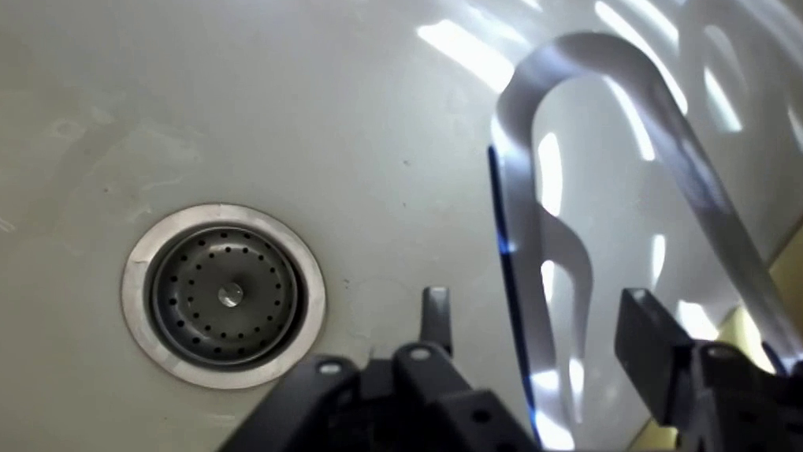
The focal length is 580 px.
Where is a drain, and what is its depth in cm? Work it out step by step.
Pixel: (222, 276)
Endpoints: (122, 296), (324, 296)
Apparent size = 324 - 122 = 202 px
Physical size ~ 11.0 cm
Depth = focal length * physical size / apparent size = 580 * 11.0 / 202 = 31.6 cm
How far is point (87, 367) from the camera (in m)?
0.325
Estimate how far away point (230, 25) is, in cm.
28.2
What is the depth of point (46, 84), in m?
0.283
